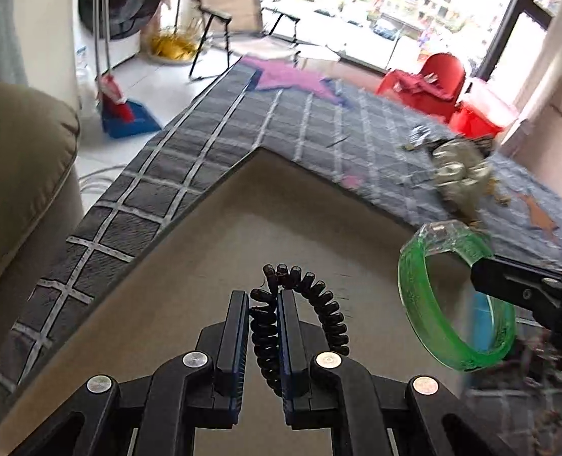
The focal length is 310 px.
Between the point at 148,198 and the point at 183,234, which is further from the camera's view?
the point at 148,198

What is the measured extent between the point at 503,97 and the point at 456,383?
2292 mm

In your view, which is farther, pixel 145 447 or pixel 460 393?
pixel 460 393

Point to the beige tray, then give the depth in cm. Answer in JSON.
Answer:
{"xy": [240, 238], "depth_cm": 22.3}

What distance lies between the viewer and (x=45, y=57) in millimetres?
636

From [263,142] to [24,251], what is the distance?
36.5 centimetres

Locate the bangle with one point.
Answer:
(422, 304)

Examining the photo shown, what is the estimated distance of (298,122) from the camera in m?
0.358

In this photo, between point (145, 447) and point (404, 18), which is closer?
point (145, 447)

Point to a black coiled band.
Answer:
[313,304]

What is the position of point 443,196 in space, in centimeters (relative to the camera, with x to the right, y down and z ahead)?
(19.0, -3.5, 32.8)

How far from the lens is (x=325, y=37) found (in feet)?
6.108

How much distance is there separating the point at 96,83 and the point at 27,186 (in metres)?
0.893

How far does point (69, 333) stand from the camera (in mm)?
125

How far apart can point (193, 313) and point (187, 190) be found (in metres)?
0.109

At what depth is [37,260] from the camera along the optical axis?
1.161 feet

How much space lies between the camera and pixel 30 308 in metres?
0.154

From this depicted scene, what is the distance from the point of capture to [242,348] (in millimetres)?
84

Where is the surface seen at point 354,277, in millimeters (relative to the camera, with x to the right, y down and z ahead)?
(54, 37, 225)

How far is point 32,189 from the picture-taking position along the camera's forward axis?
31.1cm
